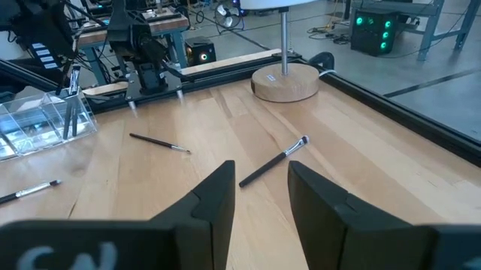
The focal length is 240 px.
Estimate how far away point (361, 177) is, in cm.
29.6
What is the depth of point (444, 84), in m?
2.276
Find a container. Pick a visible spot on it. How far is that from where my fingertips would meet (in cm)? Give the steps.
Where the fingertips would meet: pixel (262, 175), depth ~ 10.9 cm
Container: pixel (37, 119), depth ~ 43.5 cm
Forward = object depth - fingertip depth = 43.5 - 10.9 = 32.6 cm
Right of the fingertips ~ -37.4 cm
Down from the fingertips ~ -4.4 cm
Straight-line distance = sqrt(forward**2 + right**2 + down**2) = sqrt(32.6**2 + (-37.4)**2 + (-4.4)**2) = 49.8 cm
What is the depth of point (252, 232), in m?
0.250
